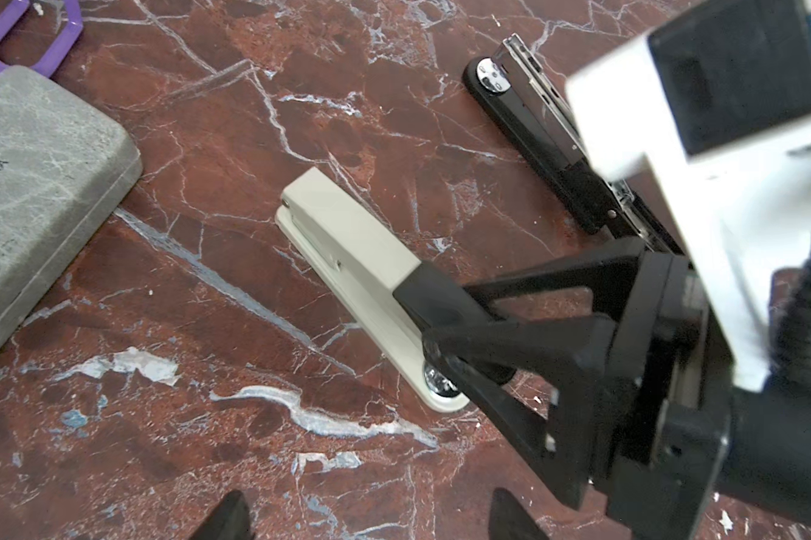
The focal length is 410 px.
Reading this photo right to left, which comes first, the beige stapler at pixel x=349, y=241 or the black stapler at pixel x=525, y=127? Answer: the black stapler
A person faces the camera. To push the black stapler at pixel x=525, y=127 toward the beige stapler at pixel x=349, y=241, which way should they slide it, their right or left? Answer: right
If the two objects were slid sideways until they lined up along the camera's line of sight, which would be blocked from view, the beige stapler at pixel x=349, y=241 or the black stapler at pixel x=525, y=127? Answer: the black stapler
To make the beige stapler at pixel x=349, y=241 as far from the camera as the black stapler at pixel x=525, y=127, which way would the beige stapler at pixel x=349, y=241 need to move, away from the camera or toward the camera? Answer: away from the camera
